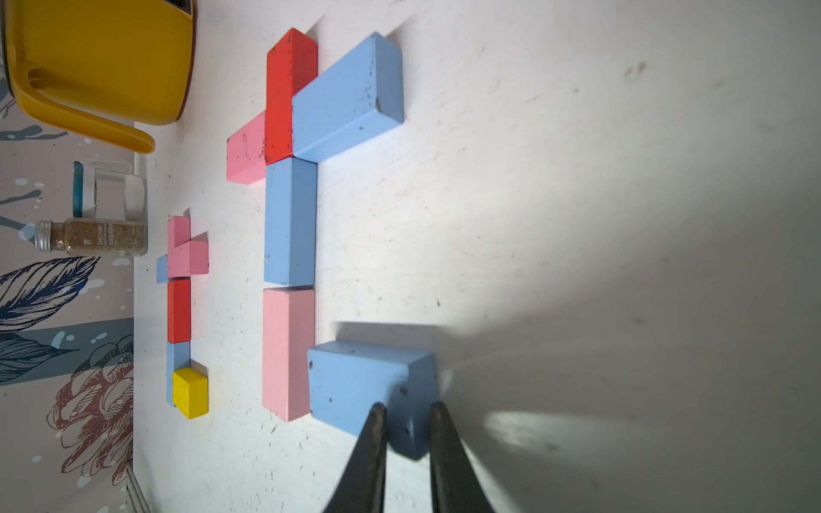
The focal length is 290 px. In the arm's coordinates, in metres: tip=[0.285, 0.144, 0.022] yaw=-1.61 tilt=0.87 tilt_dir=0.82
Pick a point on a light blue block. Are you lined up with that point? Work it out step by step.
Light blue block: at (356, 387)
Going straight down, the gripper lands at: (410, 417)
Gap right in the image ≈ -0.023 m
Gap up in the image ≈ 0.005 m
Image right, in the arm's axes = (cos(yaw), sin(yaw)) = (cos(-1.61), sin(-1.61)) = (-0.039, -0.999)
Image up, in the arm's axes = (-sin(yaw), cos(yaw)) = (0.999, -0.039)
Move = gap right × image right + gap up × image up = -0.023 × (-0.039, -0.999) + 0.005 × (0.999, -0.039) = (0.006, 0.023) m
New position = tip + move = (0.285, 0.144) + (0.006, 0.023) = (0.291, 0.167) m
Distance to move = √(0.006² + 0.023²) = 0.024 m
Lined up (within 0.02 m)? 0.024 ≥ 0.02, so no
